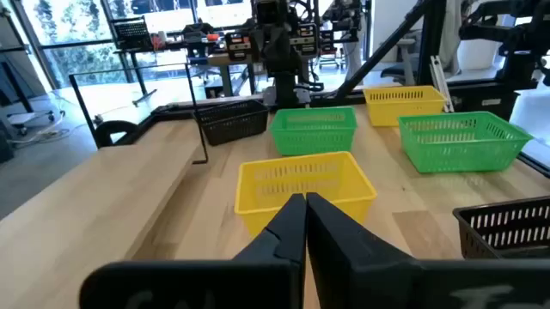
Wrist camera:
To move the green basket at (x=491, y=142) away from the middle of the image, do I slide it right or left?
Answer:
Right
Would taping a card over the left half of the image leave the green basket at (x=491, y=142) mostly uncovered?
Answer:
Yes
